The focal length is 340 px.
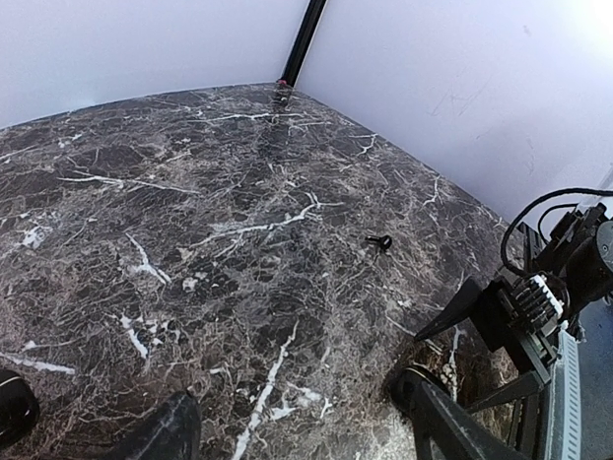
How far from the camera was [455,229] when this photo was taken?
53.2cm

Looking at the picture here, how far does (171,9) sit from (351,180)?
0.438m

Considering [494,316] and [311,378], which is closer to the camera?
[311,378]

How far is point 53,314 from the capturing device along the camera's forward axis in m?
0.201

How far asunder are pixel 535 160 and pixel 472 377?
0.577 meters

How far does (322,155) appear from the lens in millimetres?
560

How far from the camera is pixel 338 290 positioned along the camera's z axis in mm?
333

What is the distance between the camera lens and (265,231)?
14.23 inches

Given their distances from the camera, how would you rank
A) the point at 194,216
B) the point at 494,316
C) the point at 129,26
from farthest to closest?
the point at 129,26, the point at 194,216, the point at 494,316

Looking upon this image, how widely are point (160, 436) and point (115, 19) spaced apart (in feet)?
1.877

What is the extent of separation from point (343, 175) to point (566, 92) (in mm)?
549

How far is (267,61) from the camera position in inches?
30.91

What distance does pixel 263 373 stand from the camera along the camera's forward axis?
0.777ft

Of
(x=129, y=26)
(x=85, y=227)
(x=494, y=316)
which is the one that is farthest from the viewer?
(x=129, y=26)

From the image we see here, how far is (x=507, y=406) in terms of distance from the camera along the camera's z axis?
27.9 cm

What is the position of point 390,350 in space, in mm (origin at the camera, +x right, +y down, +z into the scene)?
(79, 112, 295)

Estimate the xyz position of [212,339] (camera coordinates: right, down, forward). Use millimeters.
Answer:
(-72, 84, 243)

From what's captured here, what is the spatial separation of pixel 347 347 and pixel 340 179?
29.1 centimetres

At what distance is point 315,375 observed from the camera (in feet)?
0.822

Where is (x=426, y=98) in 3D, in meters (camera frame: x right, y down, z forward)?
(0.286, -0.313, 0.730)

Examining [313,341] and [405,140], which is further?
[405,140]

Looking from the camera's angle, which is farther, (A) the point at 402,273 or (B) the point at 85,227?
(A) the point at 402,273

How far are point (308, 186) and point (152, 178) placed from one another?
8.21 inches
